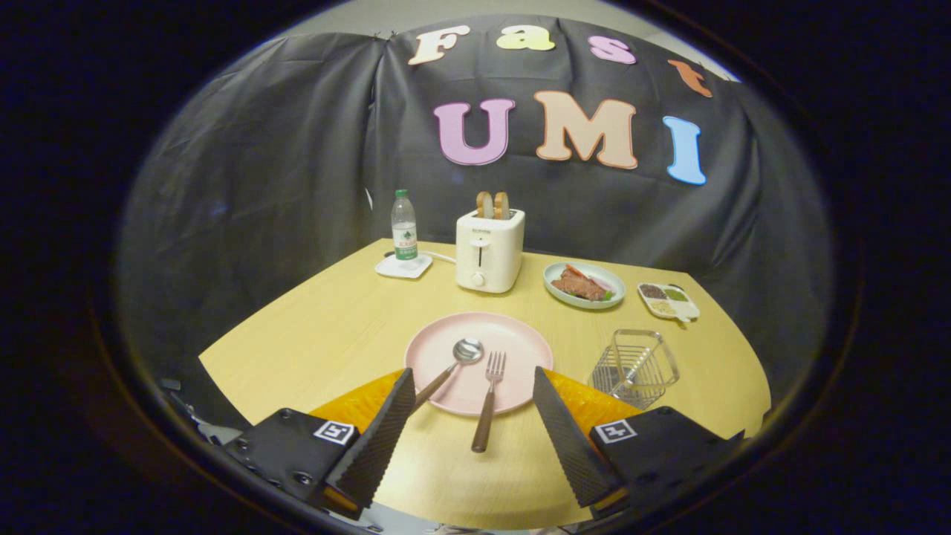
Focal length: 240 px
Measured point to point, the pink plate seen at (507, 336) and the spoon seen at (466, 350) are 74 mm apart.
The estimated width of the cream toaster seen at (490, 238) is 134 mm.
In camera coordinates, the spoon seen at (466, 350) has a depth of 349 mm.
